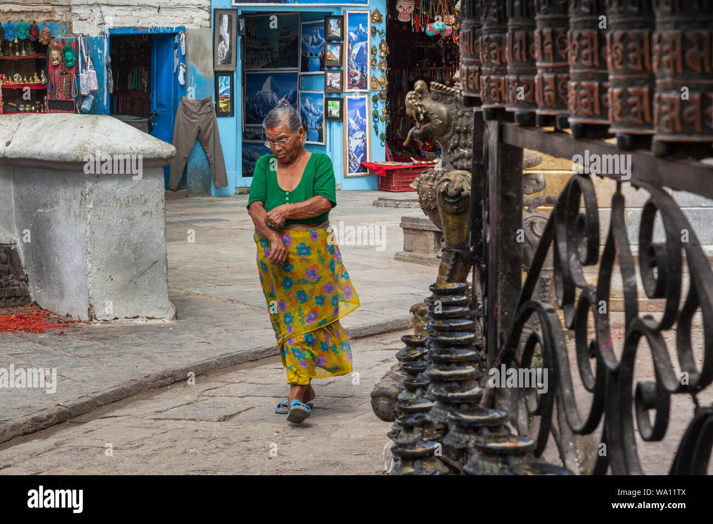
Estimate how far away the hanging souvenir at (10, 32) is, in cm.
1411.7
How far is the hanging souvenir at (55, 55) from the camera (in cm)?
1443.8
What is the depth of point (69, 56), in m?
14.594
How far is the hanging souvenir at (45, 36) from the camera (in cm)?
1433.6
